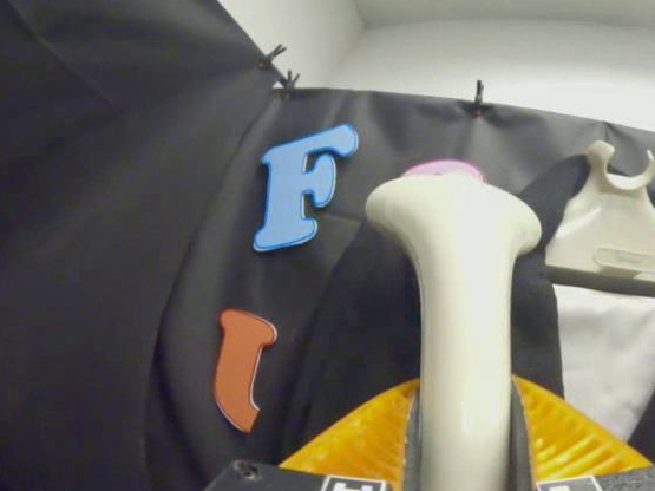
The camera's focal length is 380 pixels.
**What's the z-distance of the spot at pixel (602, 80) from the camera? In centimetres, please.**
The camera is 101.3 centimetres from the spot at pixel (602, 80).

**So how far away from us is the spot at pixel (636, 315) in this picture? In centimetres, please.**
Its depth is about 15.9 centimetres.

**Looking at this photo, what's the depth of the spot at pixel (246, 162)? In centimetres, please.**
The depth is 94.2 centimetres.

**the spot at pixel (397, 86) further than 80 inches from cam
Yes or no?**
No

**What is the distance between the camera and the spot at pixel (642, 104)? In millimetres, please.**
881 millimetres, roughly.

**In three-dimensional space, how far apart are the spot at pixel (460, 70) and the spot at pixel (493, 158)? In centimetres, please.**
About 88.5 centimetres, straight-line.

